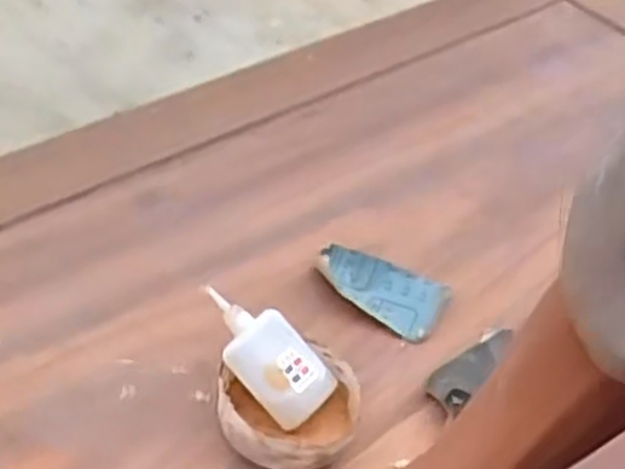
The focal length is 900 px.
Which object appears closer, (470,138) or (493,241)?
(493,241)

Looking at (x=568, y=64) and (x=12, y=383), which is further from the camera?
(x=568, y=64)

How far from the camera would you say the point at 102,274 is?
0.719m

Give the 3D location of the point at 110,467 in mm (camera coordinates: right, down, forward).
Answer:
(-129, 150, 580)

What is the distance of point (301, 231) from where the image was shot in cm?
78.0

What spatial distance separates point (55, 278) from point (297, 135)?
0.274 meters

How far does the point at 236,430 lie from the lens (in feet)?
1.887

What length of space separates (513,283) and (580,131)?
0.233m

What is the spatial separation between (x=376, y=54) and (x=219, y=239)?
12.56 inches

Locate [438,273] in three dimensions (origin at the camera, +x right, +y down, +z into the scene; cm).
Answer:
(10.3, 3.2, 72.8)

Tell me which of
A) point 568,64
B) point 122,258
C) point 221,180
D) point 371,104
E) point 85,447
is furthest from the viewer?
point 568,64

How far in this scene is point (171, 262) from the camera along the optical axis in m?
0.746

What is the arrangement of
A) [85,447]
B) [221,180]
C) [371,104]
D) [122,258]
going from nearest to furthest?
[85,447] → [122,258] → [221,180] → [371,104]

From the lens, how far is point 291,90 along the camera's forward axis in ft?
3.032

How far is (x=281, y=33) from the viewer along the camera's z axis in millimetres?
2058

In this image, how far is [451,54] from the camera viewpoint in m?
0.981

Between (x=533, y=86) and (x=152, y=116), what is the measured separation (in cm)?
39.6

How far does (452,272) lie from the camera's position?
72.8 cm

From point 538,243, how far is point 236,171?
0.918ft

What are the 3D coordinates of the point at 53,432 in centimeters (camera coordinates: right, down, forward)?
(-16.8, 13.0, 59.4)

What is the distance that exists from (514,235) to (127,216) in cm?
33.1

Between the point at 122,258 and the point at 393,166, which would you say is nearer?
the point at 122,258

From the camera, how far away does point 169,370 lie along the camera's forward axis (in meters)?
0.640
